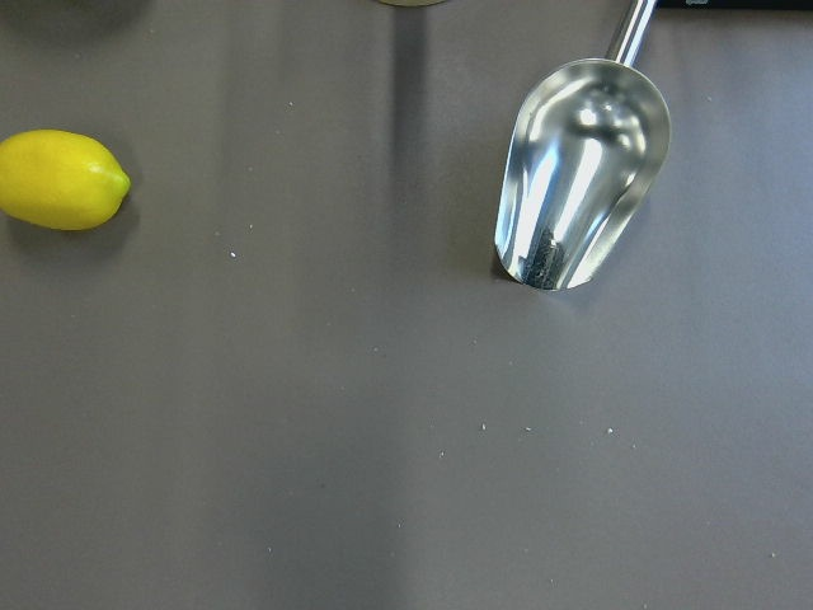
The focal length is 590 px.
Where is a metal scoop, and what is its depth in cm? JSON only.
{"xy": [586, 170], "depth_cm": 38.4}
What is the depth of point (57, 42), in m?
0.442
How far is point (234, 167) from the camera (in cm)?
41.9
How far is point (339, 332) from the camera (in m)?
0.395
